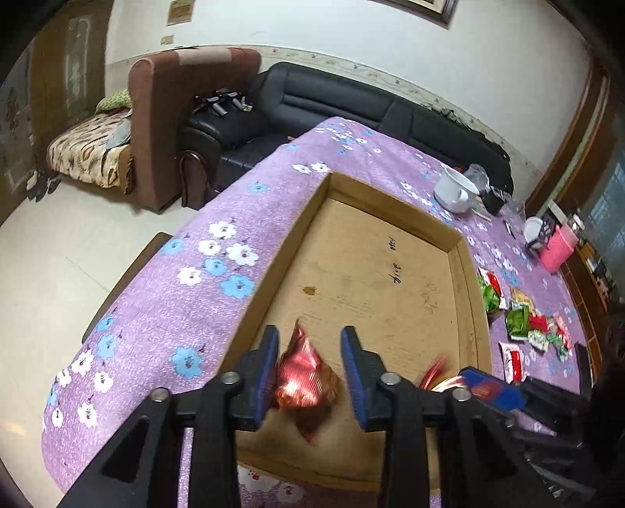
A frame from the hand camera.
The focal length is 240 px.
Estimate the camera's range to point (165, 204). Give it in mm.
1265 mm

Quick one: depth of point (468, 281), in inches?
9.6 in

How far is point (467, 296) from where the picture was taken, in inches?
9.3 in

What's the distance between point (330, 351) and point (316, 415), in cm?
5.1 cm

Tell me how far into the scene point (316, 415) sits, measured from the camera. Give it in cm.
14.2 cm

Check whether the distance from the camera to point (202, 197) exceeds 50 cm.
yep

